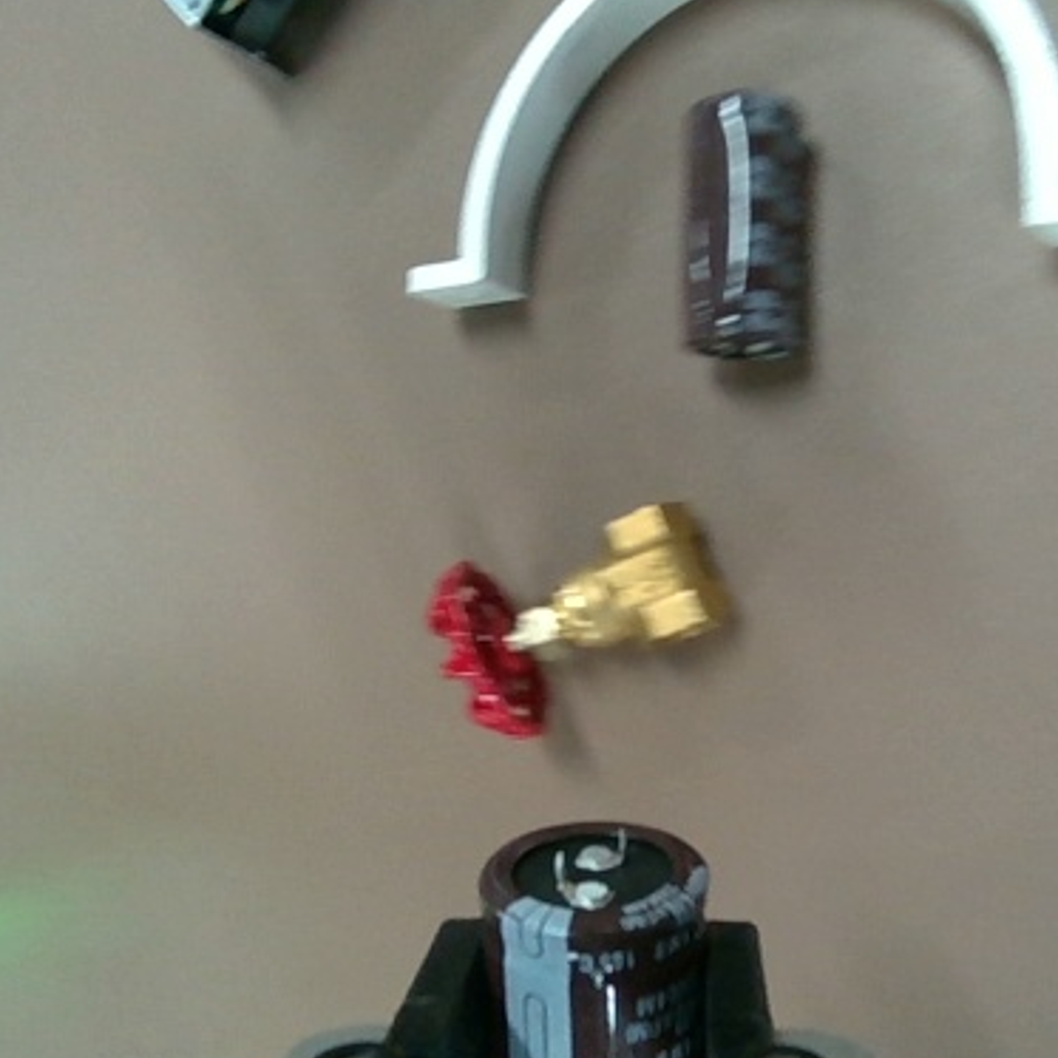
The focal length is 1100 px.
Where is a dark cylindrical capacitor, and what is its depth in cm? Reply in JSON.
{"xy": [747, 148], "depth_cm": 27.0}
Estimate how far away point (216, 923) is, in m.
0.393
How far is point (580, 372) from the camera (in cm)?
32.2
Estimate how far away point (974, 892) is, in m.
0.281
